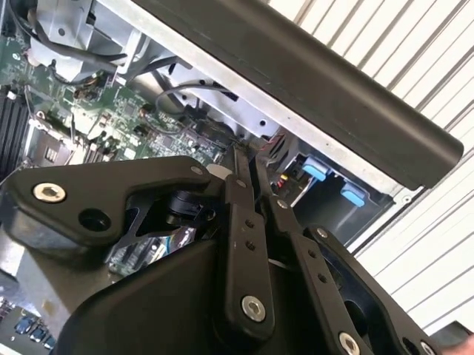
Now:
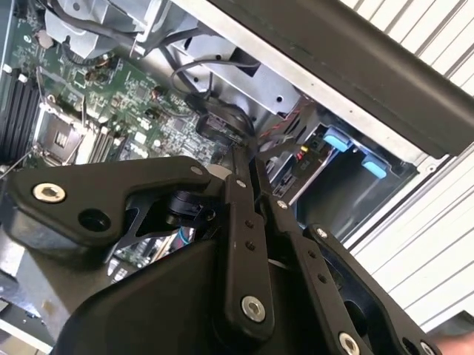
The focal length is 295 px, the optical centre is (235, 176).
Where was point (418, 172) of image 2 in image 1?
[394, 202]
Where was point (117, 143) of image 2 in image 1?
[106, 159]
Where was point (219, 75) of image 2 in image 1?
[203, 99]
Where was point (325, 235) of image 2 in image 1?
on the gripper
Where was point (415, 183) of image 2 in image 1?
[393, 212]
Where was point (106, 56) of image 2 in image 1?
[94, 75]
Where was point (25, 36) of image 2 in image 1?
[14, 54]
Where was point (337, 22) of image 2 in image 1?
[311, 59]
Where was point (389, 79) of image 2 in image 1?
[363, 114]
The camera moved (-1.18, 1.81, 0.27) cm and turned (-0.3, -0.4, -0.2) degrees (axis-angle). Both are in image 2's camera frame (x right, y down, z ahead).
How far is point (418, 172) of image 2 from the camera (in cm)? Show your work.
In image 1: (394, 202)
Lens distortion: small
With the camera's turn undone = (394, 202) rotated by (0.3, 0.4, 0.2) degrees = (397, 201)
Disparity in y = 201 - 172 = 29 px
Pixels from centre = 201 - 176 = 25 px
Depth = (focal length · move down - pixels from centre · move ahead) / disparity = (295 · 1.81 - 25 · 0.27) / 29 = (533.95 - 6.75) / 29 = 527.2 / 29 = 18.2 cm
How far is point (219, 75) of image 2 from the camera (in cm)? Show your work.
In image 1: (203, 99)
Lens distortion: small
With the camera's turn undone = (203, 99) rotated by (0.3, 0.4, 0.2) degrees = (205, 97)
Disparity in y = 97 - 75 = 22 px
Pixels from centre = 97 - 176 = -79 px
Depth = (focal length · move down - pixels from centre · move ahead) / disparity = (295 · 1.81 - (-79) · 0.27) / 22 = (533.95 - (-21.33)) / 22 = 555.28 / 22 = 25.2 cm
